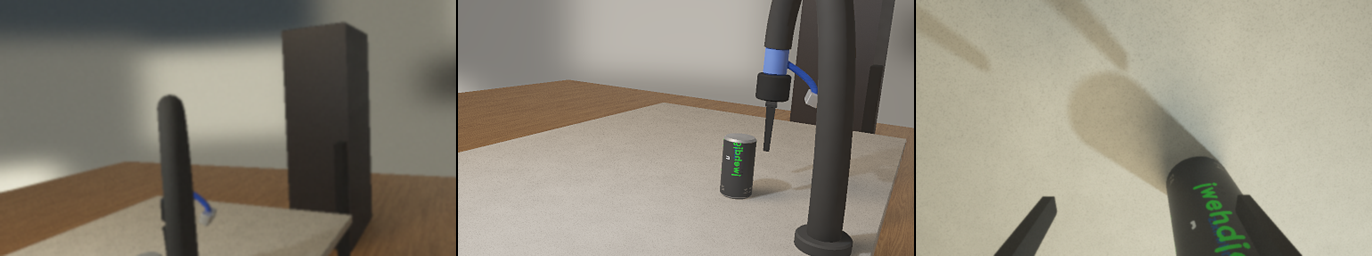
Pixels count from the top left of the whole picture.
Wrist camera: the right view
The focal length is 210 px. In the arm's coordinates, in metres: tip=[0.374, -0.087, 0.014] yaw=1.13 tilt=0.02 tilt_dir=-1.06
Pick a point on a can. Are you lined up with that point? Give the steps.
Can: at (1205, 210)
Where the gripper would land: (1146, 135)
Gap right in the image ≈ 0.041 m
Gap up in the image ≈ -0.023 m
Image right, in the arm's axes = (cos(yaw), sin(yaw)) = (cos(1.13), sin(1.13)) = (0.427, 0.904)
Image up, in the arm's axes = (-sin(yaw), cos(yaw)) = (-0.904, 0.427)
Move = gap right × image right + gap up × image up = 0.041 × (0.427, 0.904) + (-0.023) × (-0.904, 0.427) = (0.038, 0.027) m
Goal = tip + move = (0.374, -0.087) + (0.038, 0.027) = (0.412, -0.060) m
Length of the move = √(0.038² + 0.027²) = 0.047 m
Lined up (within 0.02 m)? 0.047 ≥ 0.02, so no
